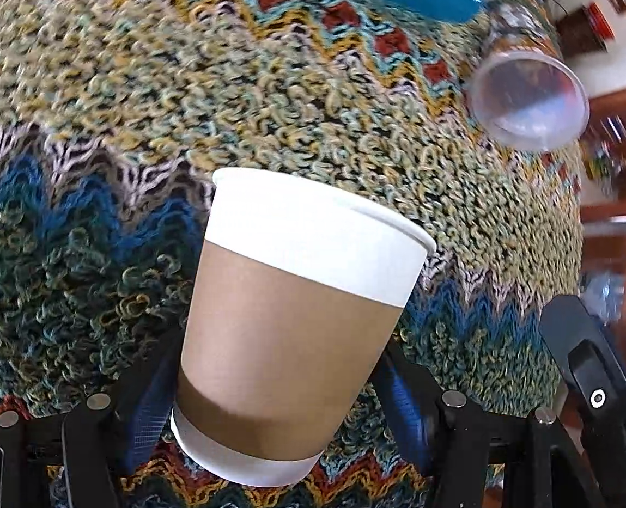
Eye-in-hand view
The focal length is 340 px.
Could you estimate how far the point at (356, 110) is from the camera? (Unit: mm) 160
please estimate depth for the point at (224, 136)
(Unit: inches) 5.3
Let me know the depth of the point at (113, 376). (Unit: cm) 11.7
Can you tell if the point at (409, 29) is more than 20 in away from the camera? no
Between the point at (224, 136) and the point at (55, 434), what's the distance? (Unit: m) 0.128
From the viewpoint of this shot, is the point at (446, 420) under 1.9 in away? no
